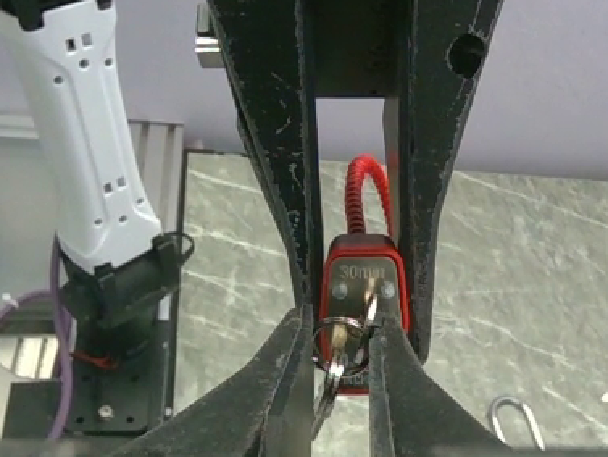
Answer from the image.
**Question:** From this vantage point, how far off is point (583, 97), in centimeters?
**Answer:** Point (583, 97) sits about 85.6 centimeters away.

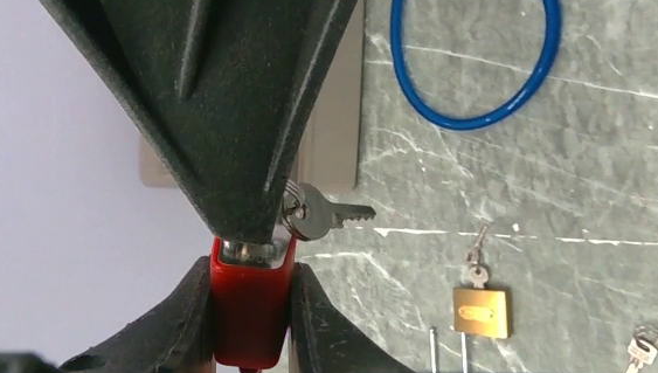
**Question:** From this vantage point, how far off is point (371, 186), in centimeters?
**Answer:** Point (371, 186) sits about 63.2 centimeters away.

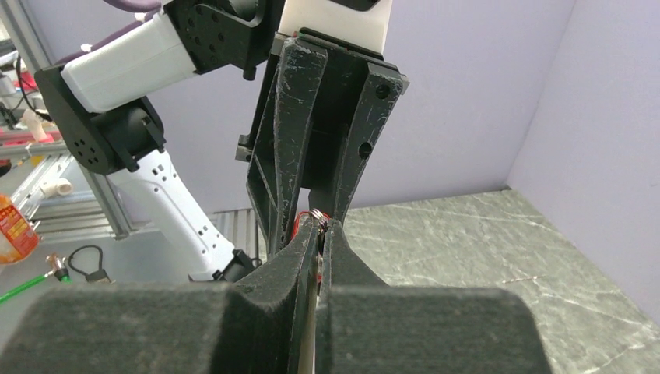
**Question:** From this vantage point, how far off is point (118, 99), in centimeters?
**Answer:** Point (118, 99) sits about 35.2 centimeters away.

